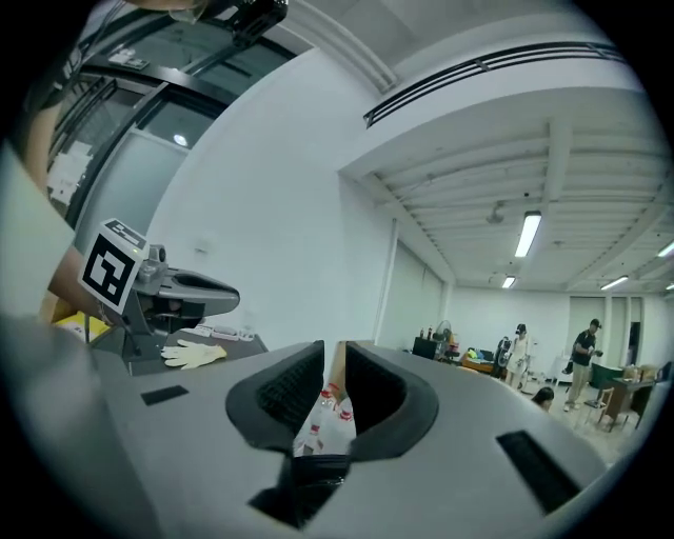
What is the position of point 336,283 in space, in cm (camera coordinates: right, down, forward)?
(-0.8, 16.5, 152.2)

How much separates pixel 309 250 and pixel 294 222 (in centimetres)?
25.8

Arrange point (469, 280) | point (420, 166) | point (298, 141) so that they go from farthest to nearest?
point (469, 280)
point (420, 166)
point (298, 141)

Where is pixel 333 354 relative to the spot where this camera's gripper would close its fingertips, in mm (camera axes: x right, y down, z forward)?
(-34, 843, 1391)

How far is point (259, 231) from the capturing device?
1056mm

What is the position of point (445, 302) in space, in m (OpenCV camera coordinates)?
(3.312, 1.098, 4.218)

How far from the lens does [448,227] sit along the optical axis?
227.2 centimetres

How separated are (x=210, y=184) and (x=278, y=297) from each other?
93.5 centimetres

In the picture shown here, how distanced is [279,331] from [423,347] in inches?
93.81

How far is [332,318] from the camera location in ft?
4.898

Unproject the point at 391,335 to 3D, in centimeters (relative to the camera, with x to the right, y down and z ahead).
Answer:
(88.9, 113.3, 241.8)

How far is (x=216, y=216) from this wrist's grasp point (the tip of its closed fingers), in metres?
1.151

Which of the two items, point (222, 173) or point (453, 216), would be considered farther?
point (453, 216)

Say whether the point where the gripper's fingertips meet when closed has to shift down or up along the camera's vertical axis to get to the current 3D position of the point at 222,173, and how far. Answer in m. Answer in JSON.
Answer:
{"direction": "up", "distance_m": 0.695}

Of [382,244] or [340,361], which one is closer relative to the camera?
[340,361]

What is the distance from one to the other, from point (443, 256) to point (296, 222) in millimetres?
3534

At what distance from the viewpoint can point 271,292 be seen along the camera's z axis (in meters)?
1.117

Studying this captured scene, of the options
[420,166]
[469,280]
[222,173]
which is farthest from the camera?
[469,280]

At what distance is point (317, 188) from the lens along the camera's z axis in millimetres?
1359

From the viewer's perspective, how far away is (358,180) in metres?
1.640

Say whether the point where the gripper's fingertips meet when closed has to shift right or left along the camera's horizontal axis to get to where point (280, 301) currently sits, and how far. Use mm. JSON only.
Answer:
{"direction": "left", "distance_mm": 429}

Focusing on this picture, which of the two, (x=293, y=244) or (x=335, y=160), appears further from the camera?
(x=335, y=160)

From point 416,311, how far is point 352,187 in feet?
9.067

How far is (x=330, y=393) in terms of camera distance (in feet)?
3.387

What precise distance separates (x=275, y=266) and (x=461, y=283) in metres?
5.496

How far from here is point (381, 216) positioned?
202.6 cm

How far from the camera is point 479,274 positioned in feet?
11.328
